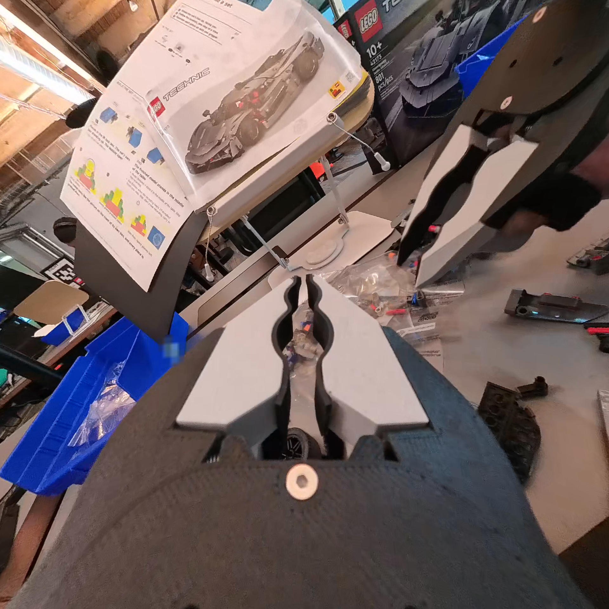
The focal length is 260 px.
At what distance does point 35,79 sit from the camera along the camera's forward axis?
2942 millimetres

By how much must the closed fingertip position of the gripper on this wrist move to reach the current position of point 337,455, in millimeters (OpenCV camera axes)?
(28, 144, 66)

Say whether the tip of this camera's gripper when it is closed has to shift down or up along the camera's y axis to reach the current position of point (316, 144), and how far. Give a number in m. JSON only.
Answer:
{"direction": "up", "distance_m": 0.189}

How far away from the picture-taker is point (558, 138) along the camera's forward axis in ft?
0.381

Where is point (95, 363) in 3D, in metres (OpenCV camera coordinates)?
(-0.453, 0.129, 0.554)

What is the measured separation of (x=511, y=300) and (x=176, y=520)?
26.0 cm

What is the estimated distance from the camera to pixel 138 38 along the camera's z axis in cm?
454.1

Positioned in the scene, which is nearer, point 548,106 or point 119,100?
point 548,106

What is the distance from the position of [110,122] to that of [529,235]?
580mm

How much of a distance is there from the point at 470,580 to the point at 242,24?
576 mm

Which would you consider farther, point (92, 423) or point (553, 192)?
point (92, 423)

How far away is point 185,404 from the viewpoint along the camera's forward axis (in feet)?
0.222

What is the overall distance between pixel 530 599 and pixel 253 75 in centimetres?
47.9

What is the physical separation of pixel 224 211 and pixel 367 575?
1.192 ft

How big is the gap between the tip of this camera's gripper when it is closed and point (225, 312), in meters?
0.421

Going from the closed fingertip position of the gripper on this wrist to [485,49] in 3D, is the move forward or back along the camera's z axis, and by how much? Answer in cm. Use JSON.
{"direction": "forward", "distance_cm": 27.3}

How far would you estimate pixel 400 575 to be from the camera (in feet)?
0.127

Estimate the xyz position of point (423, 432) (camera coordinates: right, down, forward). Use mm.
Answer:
(29, 31, 62)

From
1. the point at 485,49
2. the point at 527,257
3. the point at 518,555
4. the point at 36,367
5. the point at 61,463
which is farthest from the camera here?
the point at 36,367

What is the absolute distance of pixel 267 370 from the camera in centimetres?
7.8

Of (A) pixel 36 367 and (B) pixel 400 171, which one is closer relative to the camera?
(B) pixel 400 171

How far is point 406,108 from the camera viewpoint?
0.493 meters

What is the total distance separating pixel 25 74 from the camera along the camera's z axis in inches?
109.59

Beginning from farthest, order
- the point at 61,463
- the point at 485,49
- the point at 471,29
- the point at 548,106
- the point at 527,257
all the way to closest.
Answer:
the point at 471,29 → the point at 485,49 → the point at 61,463 → the point at 527,257 → the point at 548,106

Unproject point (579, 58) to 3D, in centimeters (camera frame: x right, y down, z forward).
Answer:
(11.9, -10.7, 11.1)

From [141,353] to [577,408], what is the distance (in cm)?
48.3

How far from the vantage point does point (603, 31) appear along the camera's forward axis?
105mm
